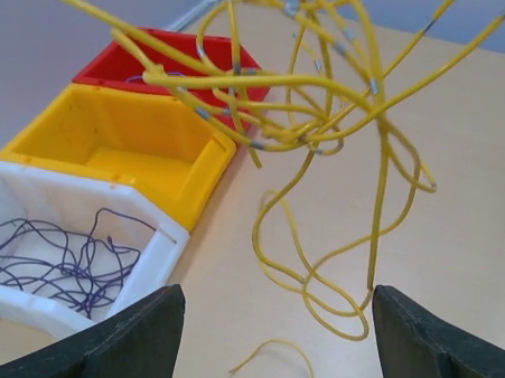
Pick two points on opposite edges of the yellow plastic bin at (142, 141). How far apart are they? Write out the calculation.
Actual size ~ 18.3 cm
Edges: (43, 112), (219, 178)
Size in the image = sqrt((219 - 43)**2 + (178 - 112)**2) = 188 px
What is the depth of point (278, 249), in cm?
41.4
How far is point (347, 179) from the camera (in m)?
0.467
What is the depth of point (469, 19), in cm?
61.9
